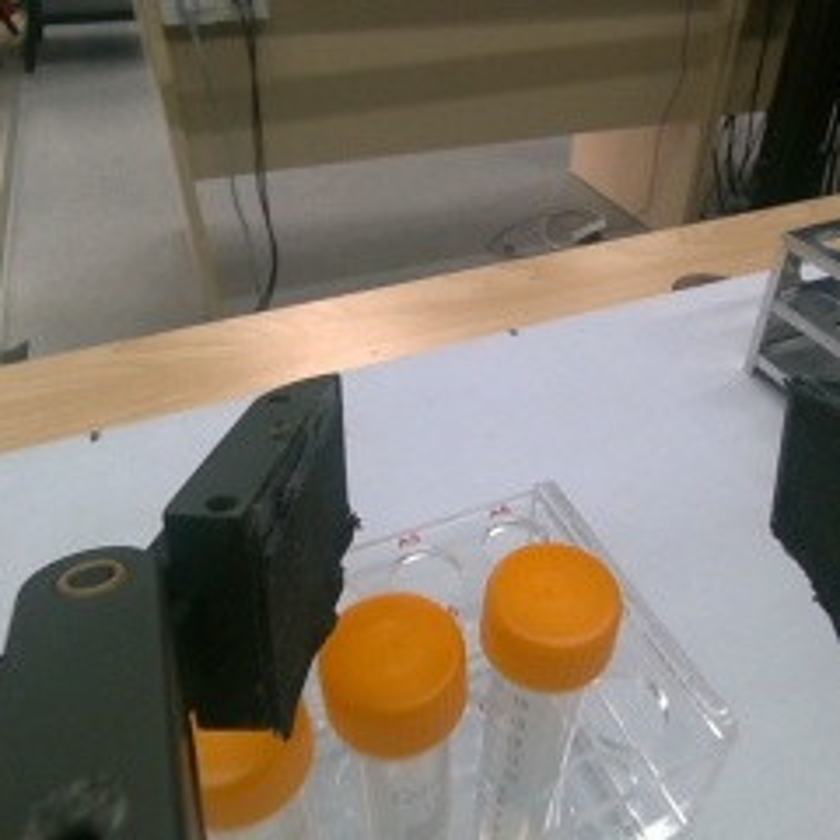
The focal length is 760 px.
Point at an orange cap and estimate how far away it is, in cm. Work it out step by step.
Position in the image: (390, 659)
Edge pixels: (392, 593), (392, 757)
Apparent size = 757 - 593 = 164 px
Real size ≈ 2.2 cm
Depth = focal length · real size / apparent size = 760 · 2.2 / 164 = 10.2 cm
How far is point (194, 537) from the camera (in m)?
0.071
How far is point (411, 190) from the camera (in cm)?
224.4
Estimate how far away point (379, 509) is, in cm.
29.2
